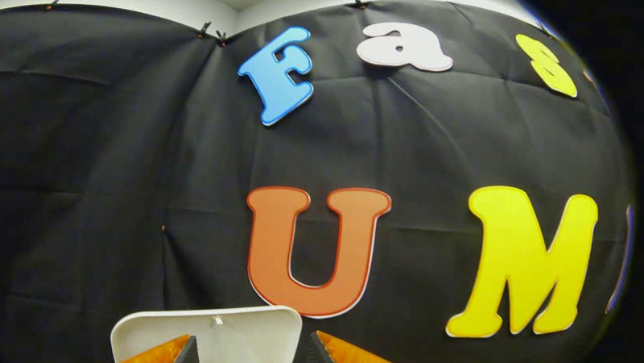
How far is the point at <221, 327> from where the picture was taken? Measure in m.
Approx. 0.167 m

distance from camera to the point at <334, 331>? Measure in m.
Approx. 0.409 m

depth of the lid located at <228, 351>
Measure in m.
Approx. 0.171 m

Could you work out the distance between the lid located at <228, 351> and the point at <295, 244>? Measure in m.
Approx. 0.316 m

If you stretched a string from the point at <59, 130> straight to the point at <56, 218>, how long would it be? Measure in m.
Approx. 0.271 m

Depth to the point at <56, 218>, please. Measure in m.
Approx. 0.372 m

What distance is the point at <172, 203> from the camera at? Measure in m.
Approx. 0.607 m

